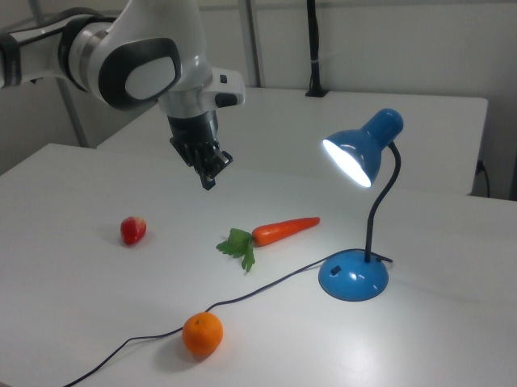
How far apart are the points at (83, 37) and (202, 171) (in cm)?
29.5
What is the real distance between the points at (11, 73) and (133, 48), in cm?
15.8
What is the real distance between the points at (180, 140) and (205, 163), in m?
0.072
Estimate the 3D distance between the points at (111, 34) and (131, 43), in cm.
3.1
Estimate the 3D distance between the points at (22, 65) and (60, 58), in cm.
4.9
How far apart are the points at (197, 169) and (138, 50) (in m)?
0.283
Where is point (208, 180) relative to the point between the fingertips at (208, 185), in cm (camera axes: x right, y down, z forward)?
0.3, -0.9, -2.8
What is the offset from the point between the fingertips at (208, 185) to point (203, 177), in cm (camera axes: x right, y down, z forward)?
-0.5, -1.3, -3.1
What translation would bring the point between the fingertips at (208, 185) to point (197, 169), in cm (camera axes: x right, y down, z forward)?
-1.6, -2.7, -3.6
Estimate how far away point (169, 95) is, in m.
0.688
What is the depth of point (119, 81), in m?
0.587
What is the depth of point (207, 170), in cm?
82.6
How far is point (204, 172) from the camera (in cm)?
82.6
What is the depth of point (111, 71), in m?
0.582
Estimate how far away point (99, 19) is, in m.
0.638
